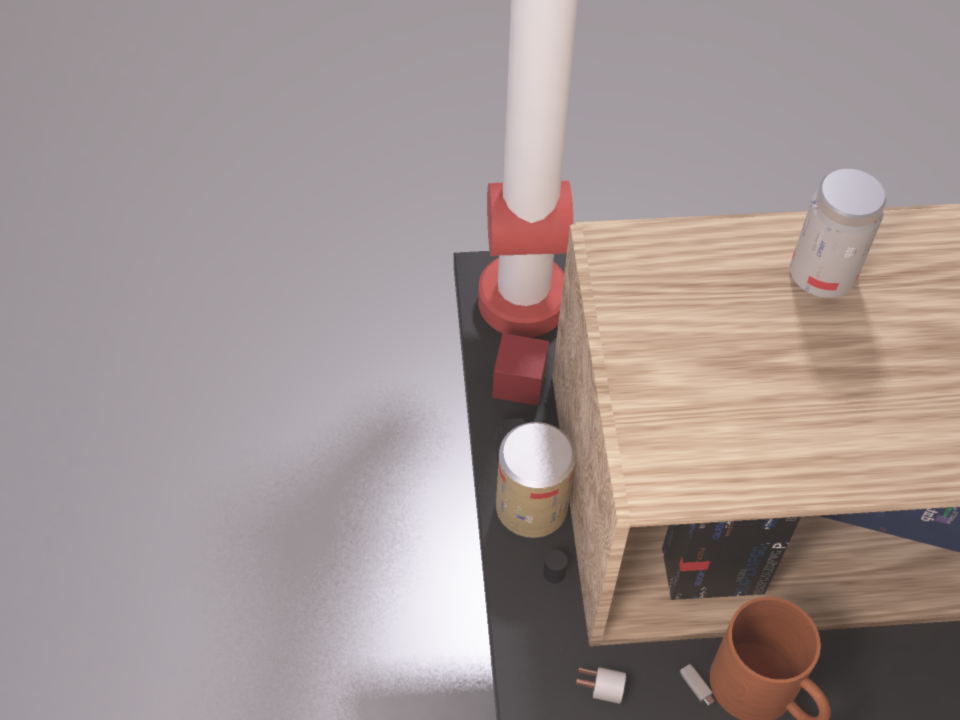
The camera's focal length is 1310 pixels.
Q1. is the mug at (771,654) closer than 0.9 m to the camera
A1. No

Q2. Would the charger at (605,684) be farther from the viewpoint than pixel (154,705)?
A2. No

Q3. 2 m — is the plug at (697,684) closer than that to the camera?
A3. Yes

